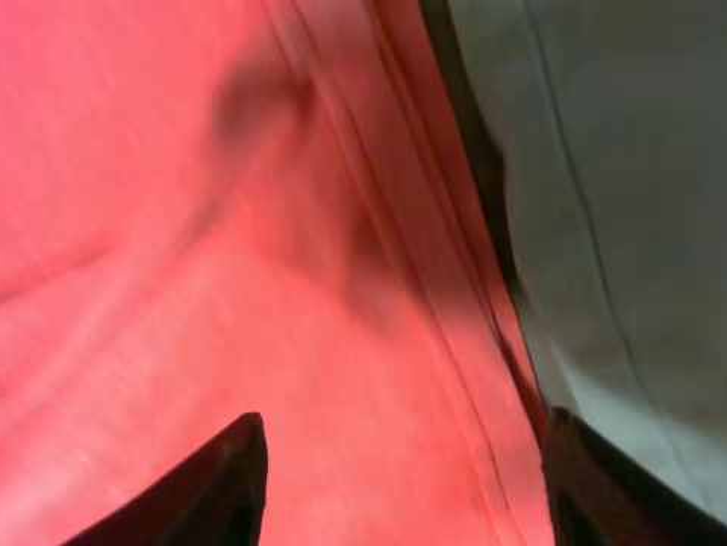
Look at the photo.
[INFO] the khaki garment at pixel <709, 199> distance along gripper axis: 3.8 cm
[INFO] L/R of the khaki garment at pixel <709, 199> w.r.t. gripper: right
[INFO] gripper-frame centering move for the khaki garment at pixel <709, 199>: right: 7.1 cm / up: 3.9 cm
